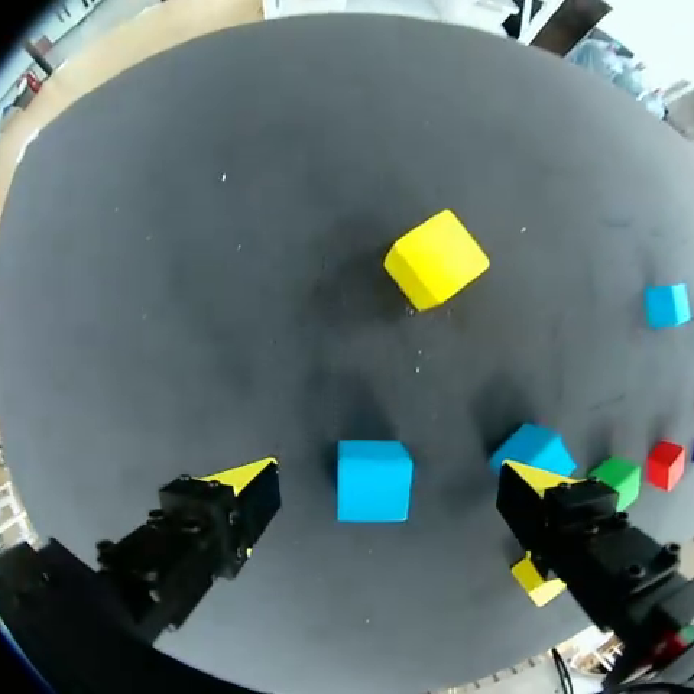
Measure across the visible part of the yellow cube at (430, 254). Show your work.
Physical size ≈ 3.0 cm
Opposite edges: (411, 229), (457, 290)
Size in pixels = √((457 - 411)² + (290 - 229)²) = 76 px
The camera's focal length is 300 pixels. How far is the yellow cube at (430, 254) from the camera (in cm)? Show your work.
Distance = focal length · physical size / size in pixels = 300 · 3.0 / 76 = 11.8 cm
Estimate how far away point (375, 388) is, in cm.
14.2
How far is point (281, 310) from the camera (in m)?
0.133
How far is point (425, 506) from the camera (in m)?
0.148
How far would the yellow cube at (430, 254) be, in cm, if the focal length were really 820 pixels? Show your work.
Distance = focal length · physical size / size in pixels = 820 · 3.0 / 76 = 32.4 cm
